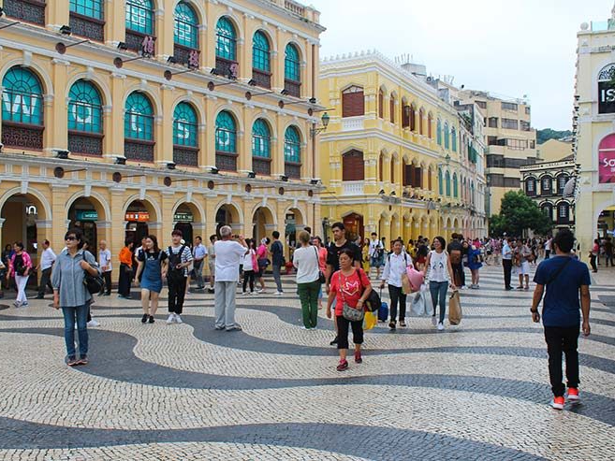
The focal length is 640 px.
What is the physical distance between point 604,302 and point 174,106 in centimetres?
1790

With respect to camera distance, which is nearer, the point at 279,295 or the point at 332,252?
the point at 332,252

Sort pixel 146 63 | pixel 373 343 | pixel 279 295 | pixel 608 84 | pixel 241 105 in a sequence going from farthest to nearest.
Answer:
pixel 608 84 > pixel 241 105 > pixel 146 63 > pixel 279 295 > pixel 373 343

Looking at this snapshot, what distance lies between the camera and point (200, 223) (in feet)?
91.2

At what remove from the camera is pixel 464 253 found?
74.8 ft

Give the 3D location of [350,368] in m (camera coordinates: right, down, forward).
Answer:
(0.59, 1.89, 8.72)

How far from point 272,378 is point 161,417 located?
2.02 metres

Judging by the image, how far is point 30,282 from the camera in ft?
74.2

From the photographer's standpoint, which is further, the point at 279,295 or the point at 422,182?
the point at 422,182

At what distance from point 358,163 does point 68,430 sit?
3524 cm

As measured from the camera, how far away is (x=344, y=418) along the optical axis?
20.8 feet

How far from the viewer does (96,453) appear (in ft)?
17.7

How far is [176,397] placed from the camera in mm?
7208

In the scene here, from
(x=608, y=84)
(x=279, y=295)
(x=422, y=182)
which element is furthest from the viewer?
(x=422, y=182)

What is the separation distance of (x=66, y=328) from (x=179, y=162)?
18767 mm

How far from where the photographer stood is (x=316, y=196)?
34.7 m

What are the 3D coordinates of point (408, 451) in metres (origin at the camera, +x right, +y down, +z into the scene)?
(0.86, 1.87, 5.43)

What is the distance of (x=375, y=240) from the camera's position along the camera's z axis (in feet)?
100

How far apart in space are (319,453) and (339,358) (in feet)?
13.0

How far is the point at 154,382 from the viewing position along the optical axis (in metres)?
7.93

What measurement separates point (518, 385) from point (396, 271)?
5.06 m

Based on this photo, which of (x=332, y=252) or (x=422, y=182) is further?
(x=422, y=182)

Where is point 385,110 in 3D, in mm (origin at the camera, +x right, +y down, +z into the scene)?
(5012, -7735, 41273)
